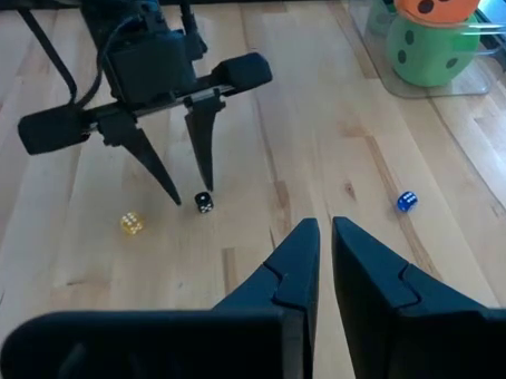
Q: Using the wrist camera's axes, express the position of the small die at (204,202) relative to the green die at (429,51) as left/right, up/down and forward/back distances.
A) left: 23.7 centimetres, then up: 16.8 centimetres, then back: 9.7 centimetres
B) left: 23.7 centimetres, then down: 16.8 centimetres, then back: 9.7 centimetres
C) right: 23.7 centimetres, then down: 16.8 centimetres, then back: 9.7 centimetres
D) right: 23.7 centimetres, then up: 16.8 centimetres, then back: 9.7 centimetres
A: B
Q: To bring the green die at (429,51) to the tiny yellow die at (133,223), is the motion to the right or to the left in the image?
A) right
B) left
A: B
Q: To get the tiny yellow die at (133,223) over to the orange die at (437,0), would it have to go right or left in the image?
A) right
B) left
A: A
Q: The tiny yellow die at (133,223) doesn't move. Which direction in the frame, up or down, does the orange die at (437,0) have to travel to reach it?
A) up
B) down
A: B
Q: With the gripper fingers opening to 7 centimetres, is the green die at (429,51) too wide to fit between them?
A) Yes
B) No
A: A
